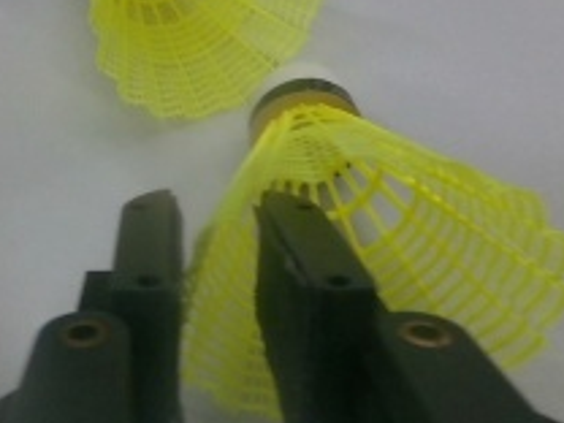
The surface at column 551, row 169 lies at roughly 0.16 meters from the camera.
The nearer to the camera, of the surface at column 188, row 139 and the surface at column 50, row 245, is the surface at column 50, row 245.
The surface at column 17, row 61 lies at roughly 0.18 meters from the camera.
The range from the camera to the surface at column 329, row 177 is 0.15 meters.
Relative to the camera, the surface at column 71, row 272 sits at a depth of 0.13 meters.
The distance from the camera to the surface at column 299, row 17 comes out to 0.17 meters.
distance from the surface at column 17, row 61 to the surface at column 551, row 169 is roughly 0.16 meters
